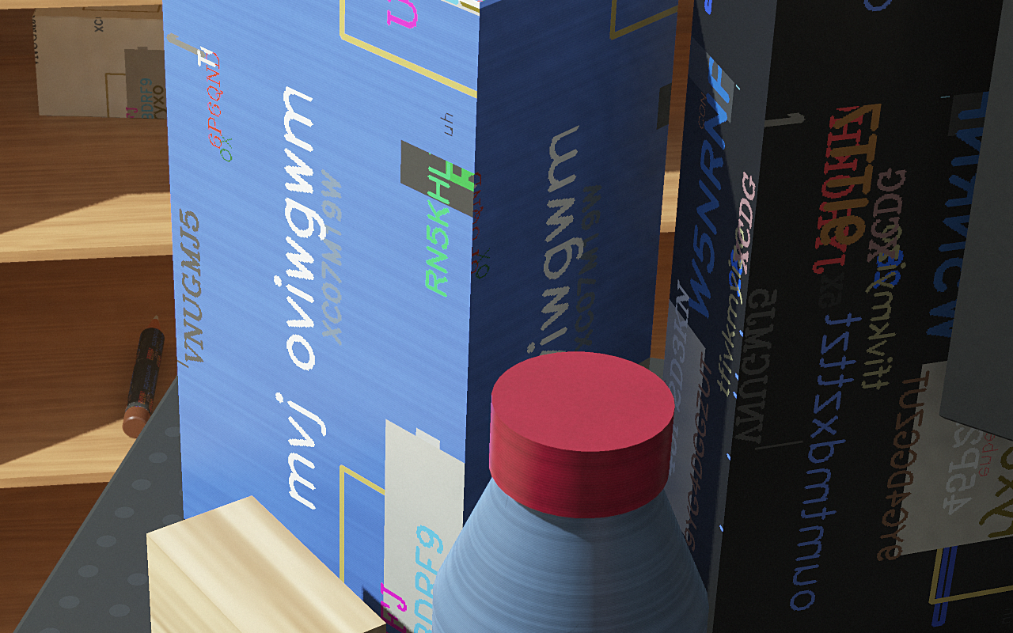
- camera to the point at 445,555 distance pls
[A] 28.5 cm
[B] 51.1 cm
- B
- The point at 464,258 is less than 100 cm from camera, true?
[A] No
[B] Yes
- B
- What's the depth to the point at 1000,81?
[A] 23.5 cm
[B] 44.2 cm
- B
- How far is it from the point at 998,625 over to the point at 464,258?
[A] 57.8 cm
[B] 30.7 cm
[C] 16.3 cm
[D] 8.6 cm
- C
- How far is the point at 131,468 away from the point at 1000,81?
[A] 12.8 cm
[B] 6.4 cm
[C] 25.6 cm
[D] 3.2 cm
- C
- depth of the point at 131,468
[A] 59.8 cm
[B] 150.7 cm
[C] 37.6 cm
[D] 94.9 cm
- A
- Quick one: depth of the point at 998,625?
[A] 174.5 cm
[B] 97.3 cm
[C] 54.2 cm
[D] 312.9 cm
- C
